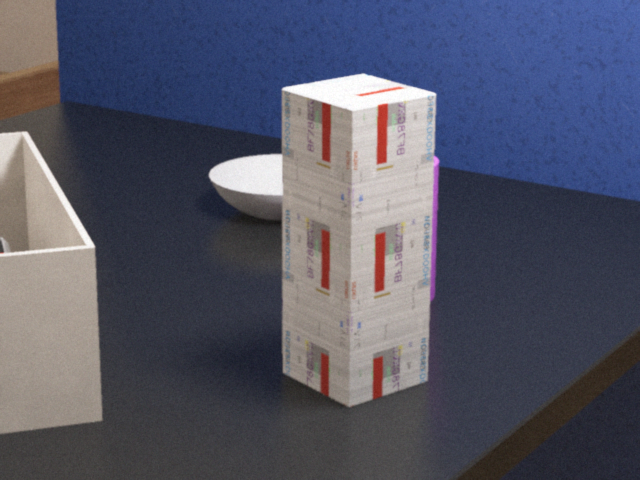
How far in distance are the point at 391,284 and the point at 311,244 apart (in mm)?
59

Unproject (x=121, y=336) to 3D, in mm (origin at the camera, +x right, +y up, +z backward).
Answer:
(-148, -72, -1164)

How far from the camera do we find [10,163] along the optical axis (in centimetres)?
125.7

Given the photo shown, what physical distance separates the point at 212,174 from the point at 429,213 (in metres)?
0.44

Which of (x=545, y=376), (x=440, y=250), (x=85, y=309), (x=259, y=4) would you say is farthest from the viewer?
(x=259, y=4)

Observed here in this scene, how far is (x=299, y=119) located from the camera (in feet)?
3.37

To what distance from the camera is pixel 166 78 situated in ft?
5.82

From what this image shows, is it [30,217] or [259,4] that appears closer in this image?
[30,217]

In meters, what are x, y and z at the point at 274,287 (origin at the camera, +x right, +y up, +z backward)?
(-0.037, -0.038, -1.265)

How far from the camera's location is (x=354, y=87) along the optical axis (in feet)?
3.40

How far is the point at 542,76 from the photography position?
1.52 m

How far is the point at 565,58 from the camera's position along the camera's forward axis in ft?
4.91

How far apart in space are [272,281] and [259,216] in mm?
155

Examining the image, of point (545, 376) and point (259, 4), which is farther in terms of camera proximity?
point (259, 4)

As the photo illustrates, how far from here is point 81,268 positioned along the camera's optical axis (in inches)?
38.93

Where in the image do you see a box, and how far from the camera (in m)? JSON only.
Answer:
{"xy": [357, 235], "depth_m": 1.010}

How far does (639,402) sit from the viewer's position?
155.3 centimetres

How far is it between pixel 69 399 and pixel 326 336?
17.5cm
